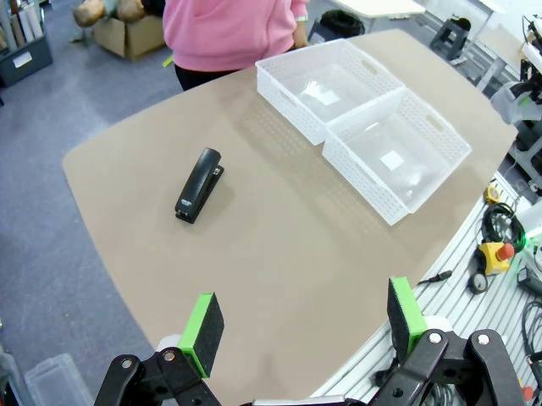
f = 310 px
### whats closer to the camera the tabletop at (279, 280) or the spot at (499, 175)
The tabletop at (279, 280)

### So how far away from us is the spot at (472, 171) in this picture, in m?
Roughly 0.650 m

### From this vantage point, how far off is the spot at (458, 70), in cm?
Roughly 273.0 cm

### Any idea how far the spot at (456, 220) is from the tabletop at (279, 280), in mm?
Roughly 399 mm

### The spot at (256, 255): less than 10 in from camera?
No

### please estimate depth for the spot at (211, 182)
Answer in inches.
Roughly 19.7 in

